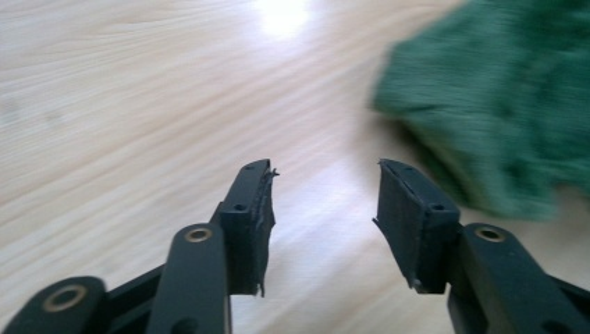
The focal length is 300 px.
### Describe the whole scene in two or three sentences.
Two dark gripper fingers reach in from the bottom of the view over a light wood-grain surface. A crumpled green cloth lies at the upper right, slightly blurred. A bright patch of reflected light shows near the top of the surface.

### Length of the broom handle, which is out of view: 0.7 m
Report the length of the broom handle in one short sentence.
The broom handle is 0.7 m long.

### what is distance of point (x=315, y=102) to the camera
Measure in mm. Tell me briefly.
Close to 192 mm.

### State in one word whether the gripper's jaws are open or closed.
Open

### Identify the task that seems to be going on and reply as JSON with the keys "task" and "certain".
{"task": "reaching to pick up or move a green cloth on a wooden surface", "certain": false}

